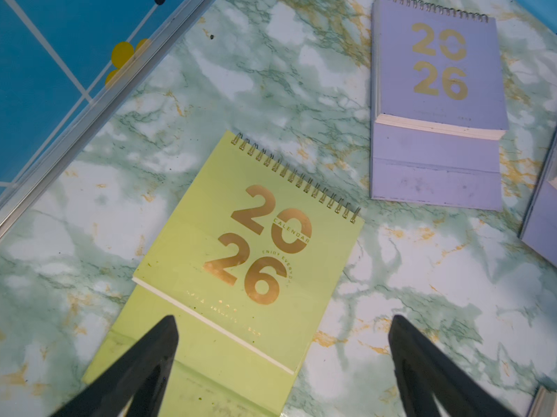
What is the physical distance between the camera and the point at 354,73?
0.829ft

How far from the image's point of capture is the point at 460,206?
0.823 ft

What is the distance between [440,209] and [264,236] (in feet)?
0.621

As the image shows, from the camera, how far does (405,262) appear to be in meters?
0.241

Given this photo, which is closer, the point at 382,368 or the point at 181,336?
the point at 181,336

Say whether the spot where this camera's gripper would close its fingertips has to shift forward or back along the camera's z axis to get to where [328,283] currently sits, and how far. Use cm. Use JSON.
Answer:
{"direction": "forward", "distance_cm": 12.9}

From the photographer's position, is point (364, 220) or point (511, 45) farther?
point (511, 45)

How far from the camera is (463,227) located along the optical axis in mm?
252

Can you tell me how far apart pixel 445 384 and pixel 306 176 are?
18.7 centimetres

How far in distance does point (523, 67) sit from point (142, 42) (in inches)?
17.80

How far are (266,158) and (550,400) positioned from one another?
355mm

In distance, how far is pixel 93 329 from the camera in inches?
8.14

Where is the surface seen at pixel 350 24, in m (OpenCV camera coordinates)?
(0.083, -0.199, 0.258)

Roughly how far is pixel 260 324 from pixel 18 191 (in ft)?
0.808

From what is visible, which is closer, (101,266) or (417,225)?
(101,266)

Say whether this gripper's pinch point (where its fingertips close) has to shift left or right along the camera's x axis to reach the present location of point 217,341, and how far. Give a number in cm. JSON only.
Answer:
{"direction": "left", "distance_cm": 5.4}

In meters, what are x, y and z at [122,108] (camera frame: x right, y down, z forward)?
(-0.153, -0.093, 0.225)

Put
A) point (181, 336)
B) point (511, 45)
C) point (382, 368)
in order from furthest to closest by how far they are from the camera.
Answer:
point (511, 45) > point (382, 368) > point (181, 336)

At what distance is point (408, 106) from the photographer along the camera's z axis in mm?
243

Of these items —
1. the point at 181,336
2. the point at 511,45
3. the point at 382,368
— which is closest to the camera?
the point at 181,336

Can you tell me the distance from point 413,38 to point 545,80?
0.195 m

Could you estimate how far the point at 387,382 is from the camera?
230 millimetres

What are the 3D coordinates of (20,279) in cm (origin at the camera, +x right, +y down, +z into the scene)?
(-22.2, 5.7, 20.5)

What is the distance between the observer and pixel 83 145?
0.219 meters

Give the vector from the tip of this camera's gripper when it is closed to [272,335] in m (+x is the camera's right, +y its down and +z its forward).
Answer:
(-0.006, 0.062, 0.121)

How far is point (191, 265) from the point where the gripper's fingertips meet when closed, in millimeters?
139

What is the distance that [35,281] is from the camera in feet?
0.676
